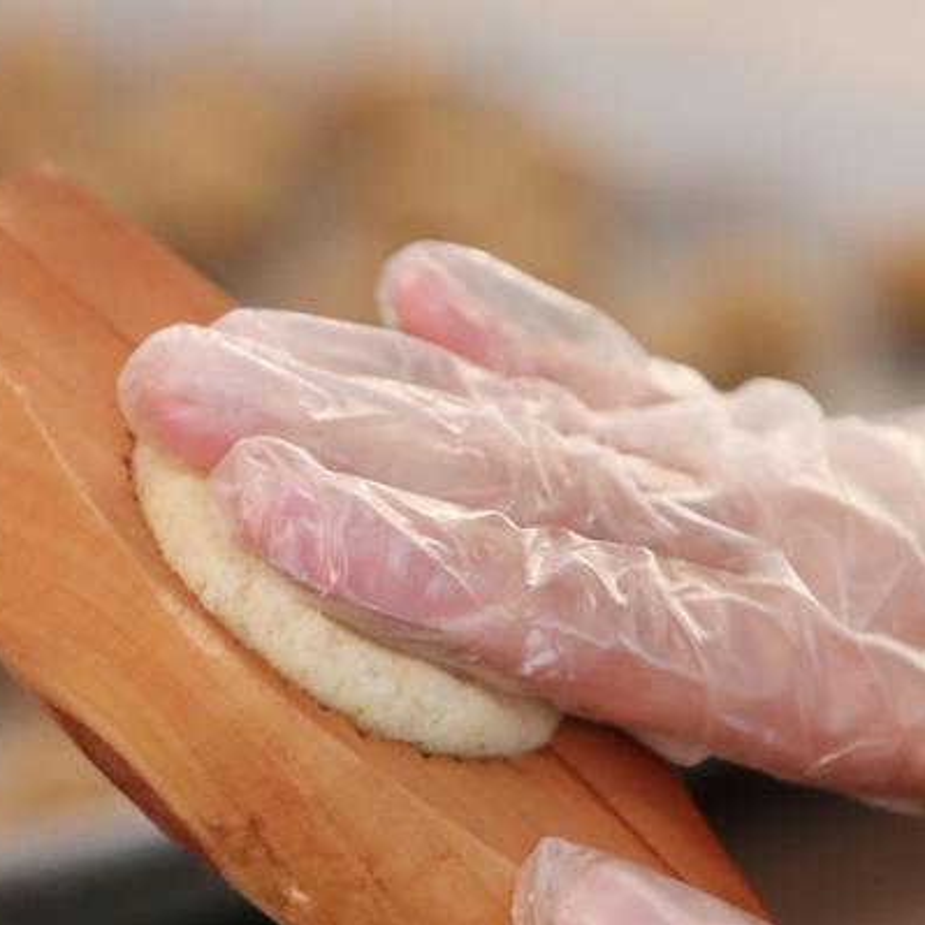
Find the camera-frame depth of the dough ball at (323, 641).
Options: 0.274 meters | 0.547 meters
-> 0.547 meters
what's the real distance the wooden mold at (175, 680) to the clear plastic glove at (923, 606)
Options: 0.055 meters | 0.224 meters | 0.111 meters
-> 0.111 meters
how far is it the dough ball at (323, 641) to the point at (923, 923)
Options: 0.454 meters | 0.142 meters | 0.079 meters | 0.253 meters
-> 0.253 meters
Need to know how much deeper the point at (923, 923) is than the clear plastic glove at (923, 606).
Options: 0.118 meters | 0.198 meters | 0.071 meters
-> 0.198 meters
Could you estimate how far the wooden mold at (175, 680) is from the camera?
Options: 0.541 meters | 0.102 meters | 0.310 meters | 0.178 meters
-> 0.541 meters
